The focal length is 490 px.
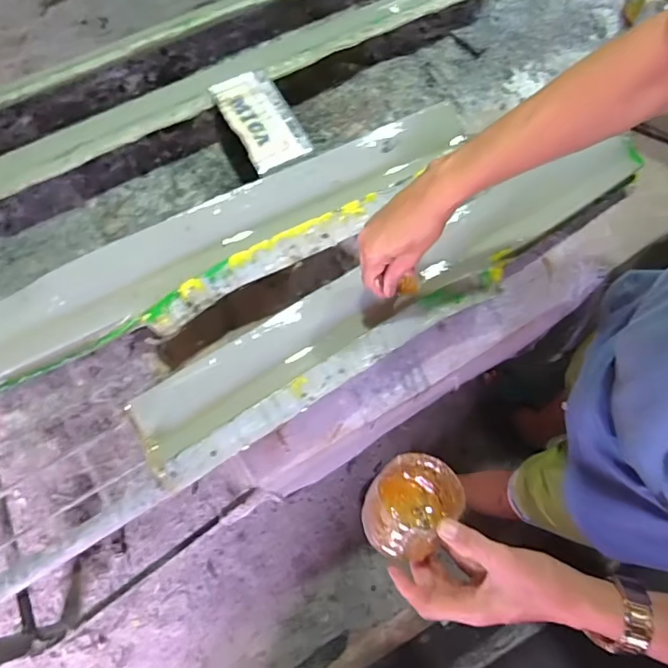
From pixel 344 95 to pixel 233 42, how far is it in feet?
0.660

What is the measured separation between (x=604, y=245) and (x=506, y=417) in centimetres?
70.4

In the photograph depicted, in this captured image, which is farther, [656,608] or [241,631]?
[241,631]

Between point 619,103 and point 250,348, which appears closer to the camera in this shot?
point 619,103

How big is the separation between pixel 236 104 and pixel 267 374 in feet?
1.140

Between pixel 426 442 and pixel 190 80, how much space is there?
40.81 inches

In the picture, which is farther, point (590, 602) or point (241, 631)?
point (241, 631)

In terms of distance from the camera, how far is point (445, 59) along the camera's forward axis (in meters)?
0.824

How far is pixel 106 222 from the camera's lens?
0.670 metres

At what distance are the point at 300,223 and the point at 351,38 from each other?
0.340m

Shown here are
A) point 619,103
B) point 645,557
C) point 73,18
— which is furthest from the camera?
point 73,18

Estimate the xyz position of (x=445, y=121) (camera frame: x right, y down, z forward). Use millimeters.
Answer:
(149, -286, 657)

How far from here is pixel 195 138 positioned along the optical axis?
73.1 cm

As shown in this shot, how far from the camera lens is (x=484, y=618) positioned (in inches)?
15.41

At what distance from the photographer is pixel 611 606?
366 mm

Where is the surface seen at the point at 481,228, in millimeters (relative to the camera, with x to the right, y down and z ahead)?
(196, -140, 651)

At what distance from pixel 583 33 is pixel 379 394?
74.9 cm

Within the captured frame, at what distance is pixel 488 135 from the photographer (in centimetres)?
44.7

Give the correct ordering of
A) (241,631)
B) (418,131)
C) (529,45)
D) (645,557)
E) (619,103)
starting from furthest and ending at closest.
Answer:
(241,631)
(529,45)
(418,131)
(645,557)
(619,103)

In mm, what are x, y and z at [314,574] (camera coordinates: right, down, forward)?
(-51, 628, 1280)

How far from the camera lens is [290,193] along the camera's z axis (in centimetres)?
60.6

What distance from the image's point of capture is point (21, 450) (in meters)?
0.582

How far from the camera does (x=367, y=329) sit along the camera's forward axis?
60.0 cm
